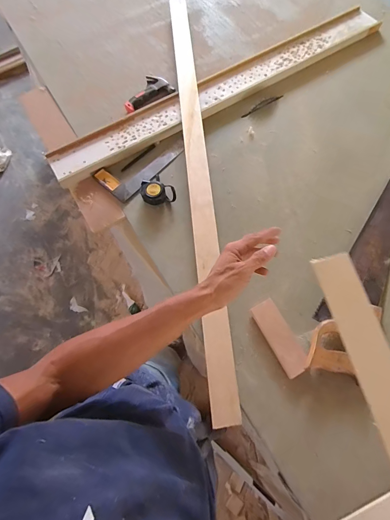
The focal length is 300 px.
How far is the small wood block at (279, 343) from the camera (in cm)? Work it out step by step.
Edge pixels: (260, 302), (302, 373)
Actual size ≈ 17.2 cm
Apparent size = √((302 - 260)² + (373 - 302)²) = 82 px
Depth = focal length × actual size / apparent size = 300 × 17.2 / 82 = 62.9 cm
